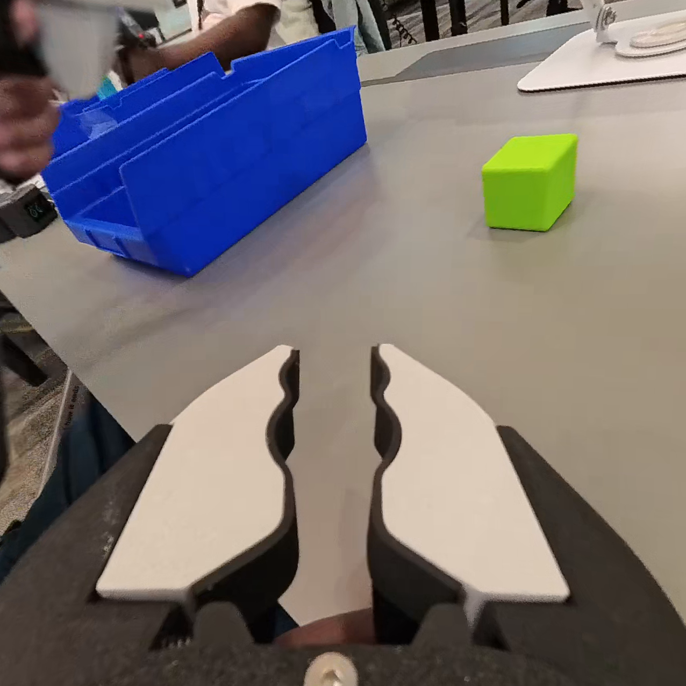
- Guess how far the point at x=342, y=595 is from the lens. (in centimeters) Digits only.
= 15.0
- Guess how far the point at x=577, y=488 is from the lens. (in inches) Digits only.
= 6.1
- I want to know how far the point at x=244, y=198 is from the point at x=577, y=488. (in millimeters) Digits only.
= 361
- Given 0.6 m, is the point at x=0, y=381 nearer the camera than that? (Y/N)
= Y
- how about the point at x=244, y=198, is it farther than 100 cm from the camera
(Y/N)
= N
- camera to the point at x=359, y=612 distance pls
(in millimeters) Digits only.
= 144
